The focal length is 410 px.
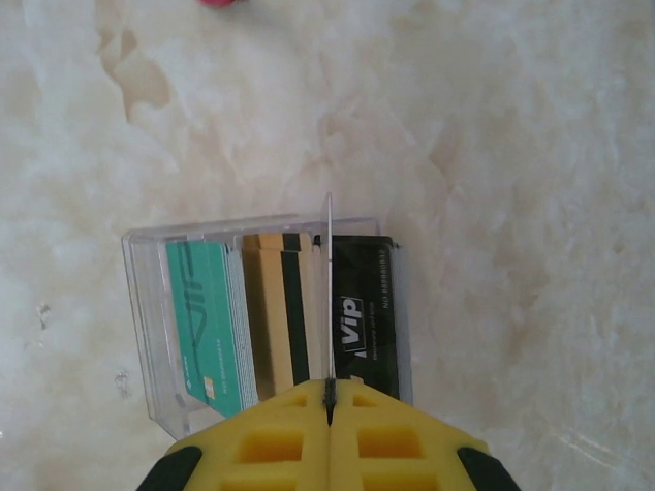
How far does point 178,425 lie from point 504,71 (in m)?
0.322

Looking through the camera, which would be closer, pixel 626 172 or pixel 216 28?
pixel 216 28

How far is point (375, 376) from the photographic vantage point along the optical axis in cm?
19.7

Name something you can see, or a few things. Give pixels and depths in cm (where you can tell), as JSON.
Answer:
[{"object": "teal card", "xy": [210, 318], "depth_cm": 19.1}, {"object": "clear stand", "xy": [144, 308]}, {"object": "thin card", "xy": [329, 297]}, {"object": "beige-gold card", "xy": [272, 308], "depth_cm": 19.1}, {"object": "black card", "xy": [365, 308], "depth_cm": 19.4}]

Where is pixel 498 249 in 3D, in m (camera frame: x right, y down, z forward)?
(0.131, 0.003, 0.309)

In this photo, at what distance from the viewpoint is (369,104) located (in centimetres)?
25.8

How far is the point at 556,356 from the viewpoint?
1.131 feet

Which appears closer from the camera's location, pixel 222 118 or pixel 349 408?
pixel 349 408

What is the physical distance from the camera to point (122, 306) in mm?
213

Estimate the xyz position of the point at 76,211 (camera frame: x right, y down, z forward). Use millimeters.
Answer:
(-125, -17, 202)

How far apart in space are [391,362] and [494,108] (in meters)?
0.210

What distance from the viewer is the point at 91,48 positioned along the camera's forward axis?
198 millimetres

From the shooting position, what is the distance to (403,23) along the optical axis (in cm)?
26.3

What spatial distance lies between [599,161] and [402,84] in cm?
20.3

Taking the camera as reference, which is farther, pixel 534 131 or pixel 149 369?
pixel 534 131

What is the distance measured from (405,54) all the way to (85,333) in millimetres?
251

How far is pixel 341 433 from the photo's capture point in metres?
0.068

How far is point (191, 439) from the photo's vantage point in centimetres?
6.6
